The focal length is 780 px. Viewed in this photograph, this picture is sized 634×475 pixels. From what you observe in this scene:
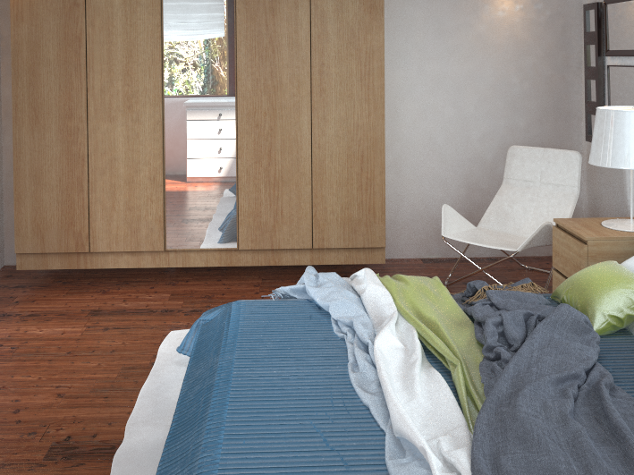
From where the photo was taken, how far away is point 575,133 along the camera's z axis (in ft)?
17.4

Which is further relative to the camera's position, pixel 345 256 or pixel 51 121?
pixel 345 256

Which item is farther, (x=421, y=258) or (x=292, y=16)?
(x=421, y=258)

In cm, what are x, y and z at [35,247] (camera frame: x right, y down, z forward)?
(-166, 5, 468)

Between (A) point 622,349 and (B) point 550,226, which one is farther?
(B) point 550,226

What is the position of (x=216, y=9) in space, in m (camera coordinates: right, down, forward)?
(-0.59, -1.33, 4.43)

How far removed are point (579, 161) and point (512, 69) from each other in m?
0.90

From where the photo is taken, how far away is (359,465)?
7.23 ft

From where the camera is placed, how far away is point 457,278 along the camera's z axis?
16.3 feet

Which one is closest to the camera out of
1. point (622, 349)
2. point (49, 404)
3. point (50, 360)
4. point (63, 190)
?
point (622, 349)

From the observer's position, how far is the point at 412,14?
5056 millimetres

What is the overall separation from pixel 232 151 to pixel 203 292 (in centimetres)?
83

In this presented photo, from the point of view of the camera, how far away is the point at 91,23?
173 inches

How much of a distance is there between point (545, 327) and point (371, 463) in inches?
32.0

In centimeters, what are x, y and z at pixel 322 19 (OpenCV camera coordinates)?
(3, -127, 446)

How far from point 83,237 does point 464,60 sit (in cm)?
269

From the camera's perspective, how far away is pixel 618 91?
15.1 feet

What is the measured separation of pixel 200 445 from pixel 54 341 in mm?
1866

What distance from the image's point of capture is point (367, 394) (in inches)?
100

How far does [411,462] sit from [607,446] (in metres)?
0.48

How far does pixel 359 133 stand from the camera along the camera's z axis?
15.2 ft

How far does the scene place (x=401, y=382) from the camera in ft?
8.57

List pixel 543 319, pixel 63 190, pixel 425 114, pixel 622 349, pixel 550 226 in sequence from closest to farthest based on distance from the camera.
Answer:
pixel 543 319, pixel 622 349, pixel 550 226, pixel 63 190, pixel 425 114
